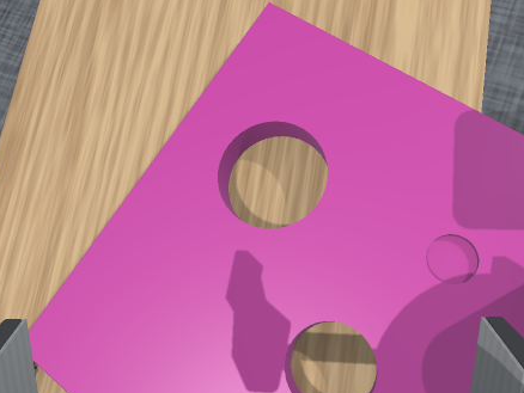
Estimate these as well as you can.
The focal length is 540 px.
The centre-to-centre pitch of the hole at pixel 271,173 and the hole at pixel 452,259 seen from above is 7.7 cm.
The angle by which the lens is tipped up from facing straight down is 17 deg.
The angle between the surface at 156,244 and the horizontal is 0 deg.
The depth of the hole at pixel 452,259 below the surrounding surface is 0.3 cm.
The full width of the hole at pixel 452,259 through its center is 1.9 cm.
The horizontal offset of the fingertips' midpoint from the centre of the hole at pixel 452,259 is 6.3 cm.
